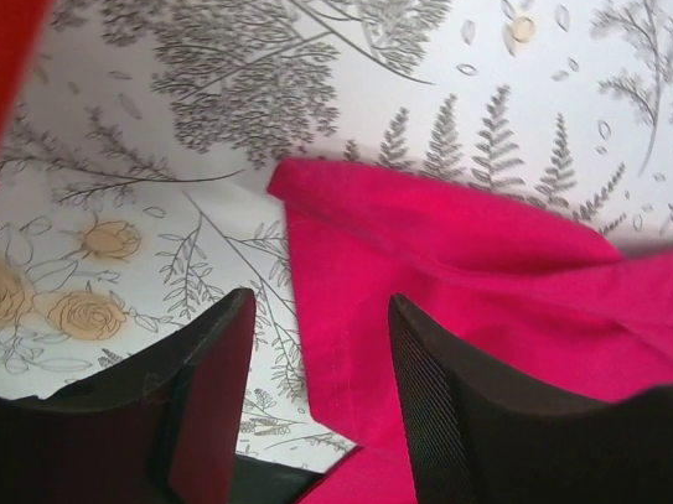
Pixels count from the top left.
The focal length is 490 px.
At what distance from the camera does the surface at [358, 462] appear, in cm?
29.3cm.
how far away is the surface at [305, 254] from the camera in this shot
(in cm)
19.4cm.
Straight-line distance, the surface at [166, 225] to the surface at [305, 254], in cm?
5.4cm.
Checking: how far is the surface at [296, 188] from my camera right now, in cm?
16.8cm.
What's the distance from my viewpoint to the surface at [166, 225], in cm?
17.7cm.
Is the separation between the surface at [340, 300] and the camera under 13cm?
Nope.
